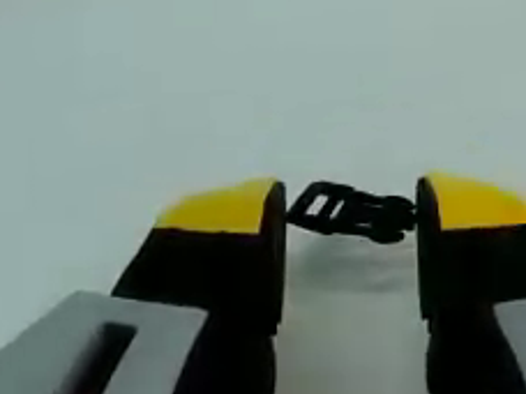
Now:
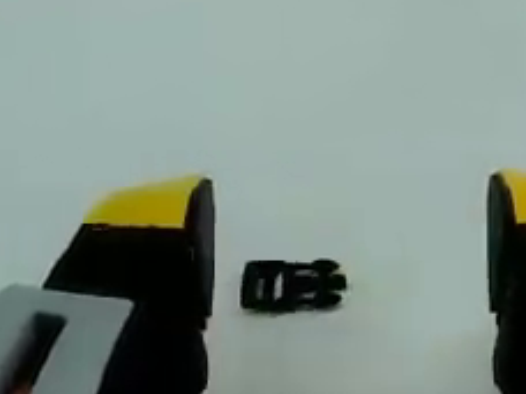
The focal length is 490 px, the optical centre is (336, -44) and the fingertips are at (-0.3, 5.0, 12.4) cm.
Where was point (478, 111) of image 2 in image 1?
out of view
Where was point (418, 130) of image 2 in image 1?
out of view
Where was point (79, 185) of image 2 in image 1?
[199, 110]
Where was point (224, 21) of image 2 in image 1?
out of view
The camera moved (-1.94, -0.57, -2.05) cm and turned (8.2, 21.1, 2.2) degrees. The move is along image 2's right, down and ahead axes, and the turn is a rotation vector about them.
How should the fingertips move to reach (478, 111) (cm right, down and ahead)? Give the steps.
In image 1: out of view, so can't triangulate
Estimated depth ≈ 22.7 cm
Right of the camera ≈ 7.1 cm
Down from the camera ≈ 7.7 cm
Offset = (right, down, depth) - fingertips = (7.1, 7.7, 22.7) - (-0.3, 5.0, 12.4) = (7.4, 2.7, 10.3) cm
Is that point where the fingertips would close? no
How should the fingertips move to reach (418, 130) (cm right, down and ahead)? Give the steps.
In image 1: out of view, so can't triangulate
Estimated depth ≈ 21.7 cm
Right of the camera ≈ 3.9 cm
Down from the camera ≈ 8.1 cm
Offset = (right, down, depth) - fingertips = (3.9, 8.1, 21.7) - (-0.3, 5.0, 12.4) = (4.2, 3.1, 9.3) cm
Is that point where the fingertips would close? no
